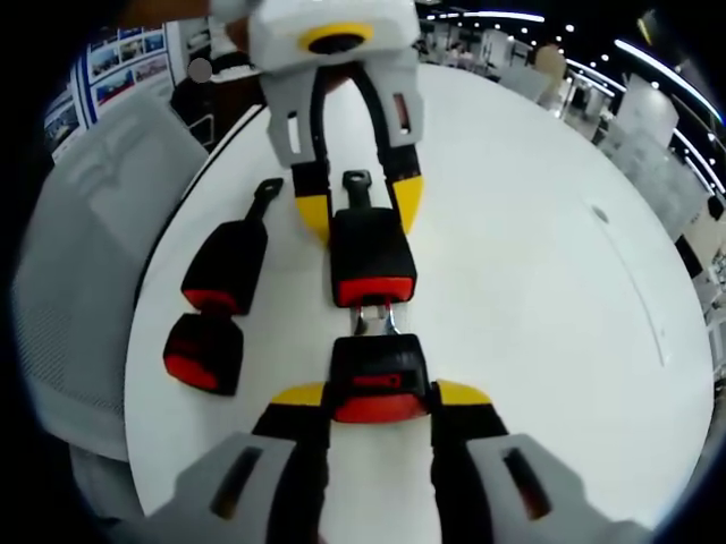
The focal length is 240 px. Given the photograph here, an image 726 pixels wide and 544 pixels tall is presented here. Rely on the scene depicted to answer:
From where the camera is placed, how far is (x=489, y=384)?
0.424 ft

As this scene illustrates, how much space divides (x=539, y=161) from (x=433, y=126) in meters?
0.200

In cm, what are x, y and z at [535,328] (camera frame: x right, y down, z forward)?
(12.7, 3.8, 14.9)

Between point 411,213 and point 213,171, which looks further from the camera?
point 213,171

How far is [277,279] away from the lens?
16.8 cm

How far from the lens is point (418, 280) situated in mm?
170

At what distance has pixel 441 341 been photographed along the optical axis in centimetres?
14.6

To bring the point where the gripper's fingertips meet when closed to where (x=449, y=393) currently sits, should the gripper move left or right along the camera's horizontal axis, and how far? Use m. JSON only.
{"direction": "right", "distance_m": 0.029}

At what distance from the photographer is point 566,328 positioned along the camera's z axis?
14.8 cm

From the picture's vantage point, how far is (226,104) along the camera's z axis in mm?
1065

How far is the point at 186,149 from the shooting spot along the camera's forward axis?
0.831 ft

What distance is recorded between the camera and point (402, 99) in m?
0.111

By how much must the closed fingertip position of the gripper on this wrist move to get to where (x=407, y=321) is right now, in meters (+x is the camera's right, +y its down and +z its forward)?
(0.020, -0.034, 0.028)

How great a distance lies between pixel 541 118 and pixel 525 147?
0.519 m

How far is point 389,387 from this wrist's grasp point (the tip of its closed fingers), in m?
0.026

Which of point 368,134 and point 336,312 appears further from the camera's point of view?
point 368,134

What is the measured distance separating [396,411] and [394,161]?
13.9 cm

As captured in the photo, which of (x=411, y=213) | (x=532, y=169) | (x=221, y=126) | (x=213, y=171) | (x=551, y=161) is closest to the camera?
(x=411, y=213)

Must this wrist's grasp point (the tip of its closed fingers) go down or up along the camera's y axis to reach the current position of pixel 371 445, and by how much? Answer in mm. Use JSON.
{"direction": "down", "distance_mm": 32}

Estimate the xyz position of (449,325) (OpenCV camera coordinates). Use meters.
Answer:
(0.053, 0.032, 0.152)

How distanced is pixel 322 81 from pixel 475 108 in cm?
55.4

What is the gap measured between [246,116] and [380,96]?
0.479 m

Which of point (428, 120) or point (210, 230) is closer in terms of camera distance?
point (210, 230)

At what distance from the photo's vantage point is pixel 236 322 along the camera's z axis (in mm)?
148

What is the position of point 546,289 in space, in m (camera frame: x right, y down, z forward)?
(0.152, 0.010, 0.168)

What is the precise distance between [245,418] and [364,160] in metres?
0.276

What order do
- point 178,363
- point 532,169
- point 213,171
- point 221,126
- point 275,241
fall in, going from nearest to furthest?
point 178,363, point 275,241, point 213,171, point 532,169, point 221,126
